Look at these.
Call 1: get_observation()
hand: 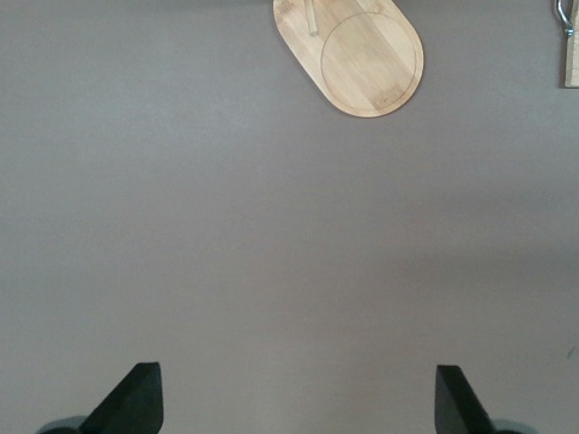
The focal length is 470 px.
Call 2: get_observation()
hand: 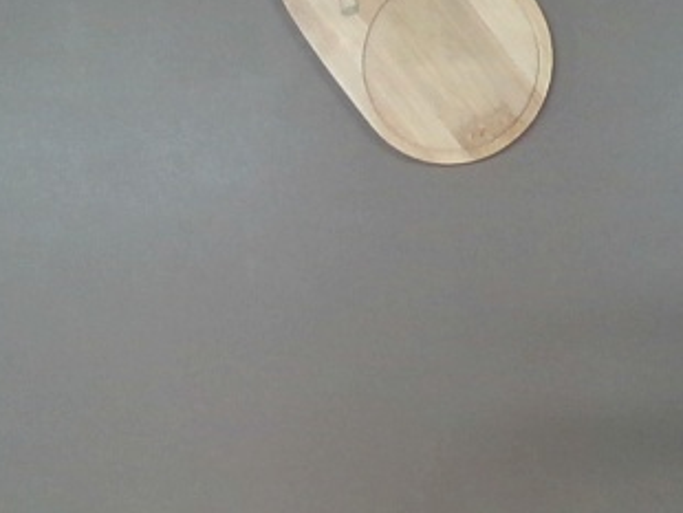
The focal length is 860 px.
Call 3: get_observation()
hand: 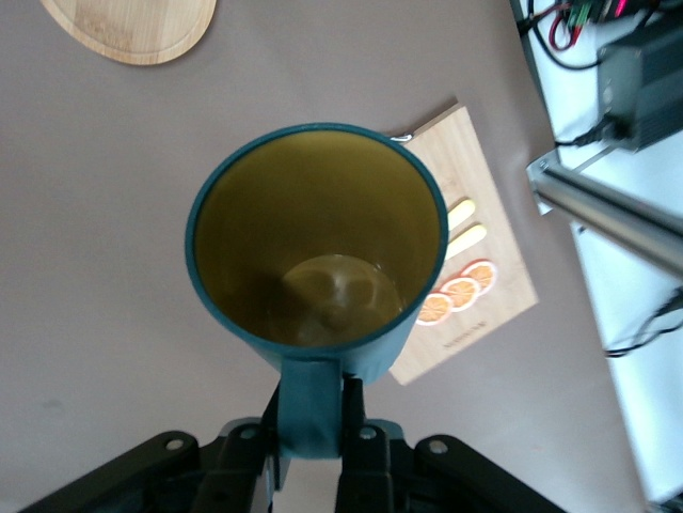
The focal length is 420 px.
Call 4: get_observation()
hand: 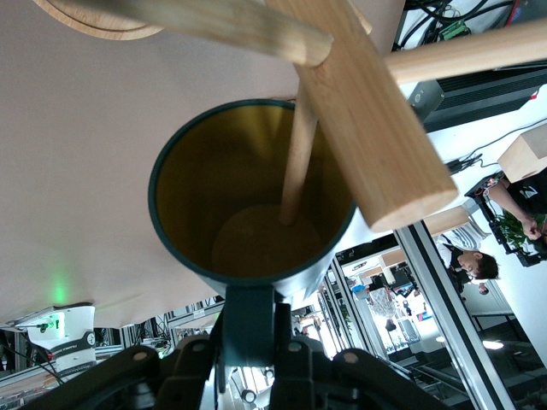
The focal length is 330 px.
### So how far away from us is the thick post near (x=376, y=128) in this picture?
I'd say 3.3 inches.

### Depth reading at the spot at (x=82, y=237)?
Somewhere near 26.5 inches.

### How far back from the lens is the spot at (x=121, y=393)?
About 3.9 inches from the camera.

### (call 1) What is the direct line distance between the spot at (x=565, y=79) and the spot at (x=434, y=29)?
Just about 7.0 inches.

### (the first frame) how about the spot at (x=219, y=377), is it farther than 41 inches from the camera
nope

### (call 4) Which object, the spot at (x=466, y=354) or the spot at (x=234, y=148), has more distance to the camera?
The spot at (x=466, y=354).

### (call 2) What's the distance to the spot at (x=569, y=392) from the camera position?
About 23.9 inches.

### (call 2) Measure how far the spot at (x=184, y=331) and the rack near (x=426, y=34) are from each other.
Around 10.6 inches.

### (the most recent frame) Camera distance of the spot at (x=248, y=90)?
About 17.5 inches.

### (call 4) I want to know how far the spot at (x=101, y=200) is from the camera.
Roughly 22.4 inches from the viewpoint.

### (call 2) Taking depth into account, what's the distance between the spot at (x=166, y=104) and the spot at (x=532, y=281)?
Around 11.2 inches.

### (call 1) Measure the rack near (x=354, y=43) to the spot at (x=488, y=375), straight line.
approx 19.1 inches

